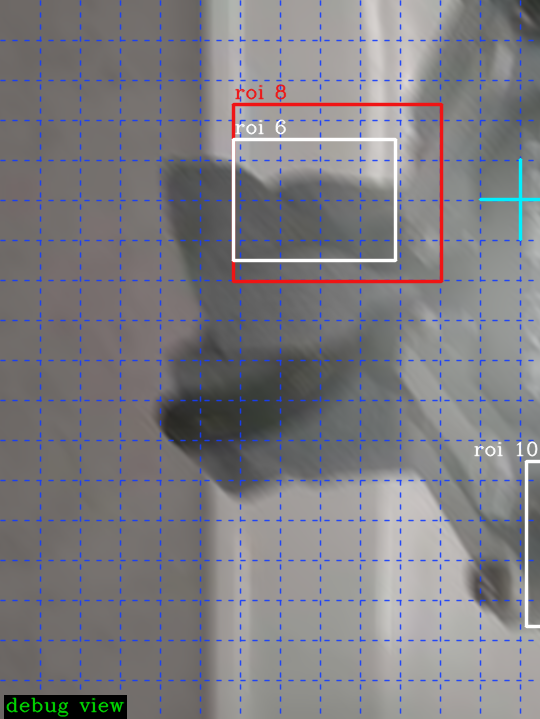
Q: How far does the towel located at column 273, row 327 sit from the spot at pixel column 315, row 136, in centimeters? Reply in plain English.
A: The distance is about 19.4 cm.
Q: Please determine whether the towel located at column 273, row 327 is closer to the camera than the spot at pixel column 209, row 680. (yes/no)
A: Yes.
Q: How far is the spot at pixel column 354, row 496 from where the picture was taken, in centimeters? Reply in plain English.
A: I'd estimate 40.0 cm.
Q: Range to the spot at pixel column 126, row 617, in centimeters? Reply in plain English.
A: Estimated at 37.9 cm.
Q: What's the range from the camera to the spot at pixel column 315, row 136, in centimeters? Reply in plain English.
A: 37.7 cm, roughly.
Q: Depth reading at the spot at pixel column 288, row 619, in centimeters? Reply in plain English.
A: Roughly 39.1 cm.
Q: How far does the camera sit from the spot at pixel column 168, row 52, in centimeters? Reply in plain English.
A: Somewhere near 38.0 cm.
